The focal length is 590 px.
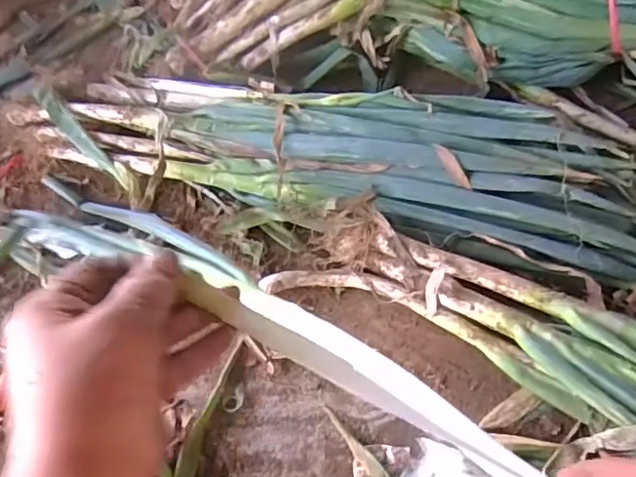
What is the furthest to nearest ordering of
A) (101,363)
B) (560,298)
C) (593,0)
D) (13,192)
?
(13,192) > (593,0) > (560,298) > (101,363)

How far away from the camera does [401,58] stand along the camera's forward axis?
102.4cm

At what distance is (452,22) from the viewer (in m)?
0.937

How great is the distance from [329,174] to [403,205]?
0.116 metres

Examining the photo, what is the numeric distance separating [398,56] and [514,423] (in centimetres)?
63.4

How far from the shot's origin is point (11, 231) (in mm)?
883

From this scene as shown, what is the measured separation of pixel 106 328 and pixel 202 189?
2.326 ft

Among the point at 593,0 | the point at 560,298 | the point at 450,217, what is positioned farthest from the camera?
the point at 593,0

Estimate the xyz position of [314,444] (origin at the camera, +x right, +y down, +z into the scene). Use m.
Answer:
(-0.004, 0.248, 0.707)

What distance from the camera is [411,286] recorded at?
770 millimetres

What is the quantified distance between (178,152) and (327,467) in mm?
519

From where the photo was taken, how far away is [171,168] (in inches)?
36.49

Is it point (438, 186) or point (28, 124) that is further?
point (28, 124)

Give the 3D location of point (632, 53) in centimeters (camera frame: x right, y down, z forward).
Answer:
(50.4, -29.7, 93.0)

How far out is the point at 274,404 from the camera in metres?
0.743

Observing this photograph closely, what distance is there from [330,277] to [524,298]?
0.259 metres

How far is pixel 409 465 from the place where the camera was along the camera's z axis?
0.668 metres

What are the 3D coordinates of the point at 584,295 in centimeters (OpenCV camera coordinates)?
(35.5, 7.5, 76.1)

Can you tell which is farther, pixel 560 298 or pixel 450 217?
pixel 450 217

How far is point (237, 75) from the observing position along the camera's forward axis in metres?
1.041

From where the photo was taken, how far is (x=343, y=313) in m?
0.805

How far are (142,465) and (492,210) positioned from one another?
63.9 centimetres

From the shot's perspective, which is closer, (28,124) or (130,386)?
(130,386)
